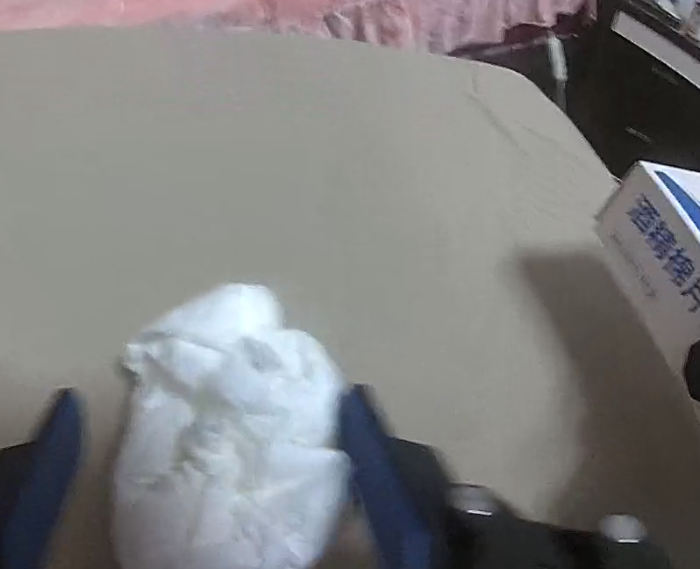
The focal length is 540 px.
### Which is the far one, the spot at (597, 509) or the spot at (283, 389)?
the spot at (597, 509)

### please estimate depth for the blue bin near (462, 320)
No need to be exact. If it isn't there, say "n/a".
n/a

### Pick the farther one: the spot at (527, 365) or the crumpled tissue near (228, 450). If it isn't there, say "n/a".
the spot at (527, 365)

